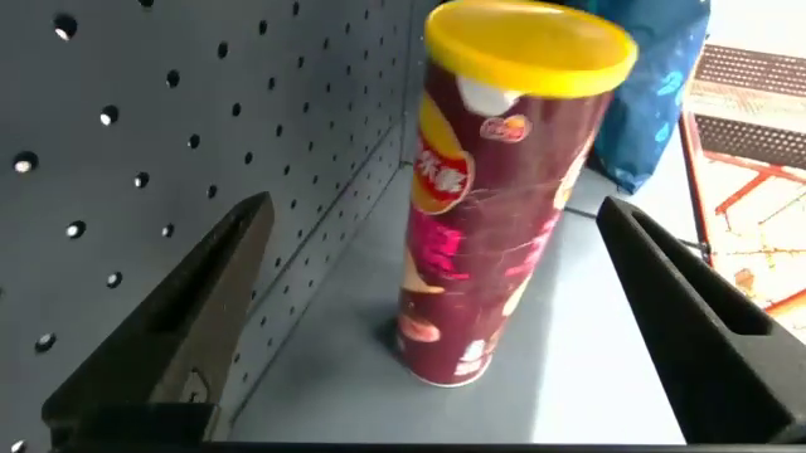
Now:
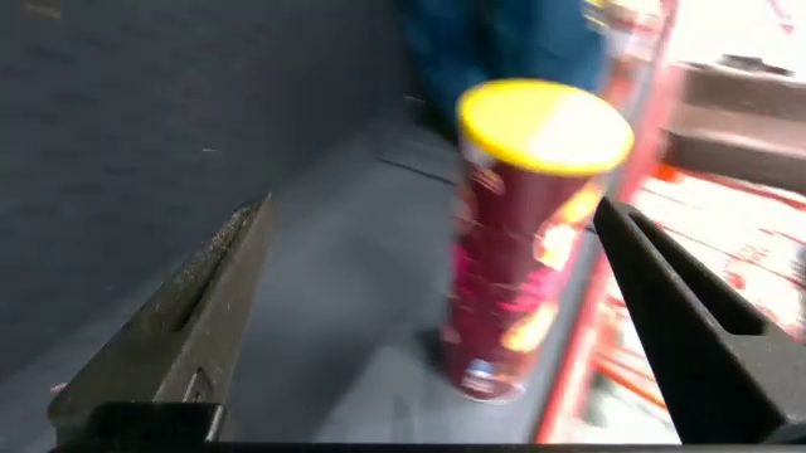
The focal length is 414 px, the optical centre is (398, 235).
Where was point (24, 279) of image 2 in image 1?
out of view
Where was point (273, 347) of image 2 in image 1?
out of view
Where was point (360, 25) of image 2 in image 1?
out of view
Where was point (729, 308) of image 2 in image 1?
on the gripper
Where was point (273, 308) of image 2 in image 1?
[382, 434]
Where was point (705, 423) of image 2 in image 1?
on the gripper
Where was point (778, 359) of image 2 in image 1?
on the gripper
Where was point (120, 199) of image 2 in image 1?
hidden
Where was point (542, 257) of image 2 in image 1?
moved
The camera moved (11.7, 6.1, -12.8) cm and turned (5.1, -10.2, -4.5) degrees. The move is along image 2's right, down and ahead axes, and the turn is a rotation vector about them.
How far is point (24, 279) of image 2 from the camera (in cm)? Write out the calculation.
In image 1: out of view, so can't triangulate
Estimated depth ≈ 21.3 cm
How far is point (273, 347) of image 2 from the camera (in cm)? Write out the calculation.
In image 1: out of view, so can't triangulate
Estimated depth ≈ 29.9 cm
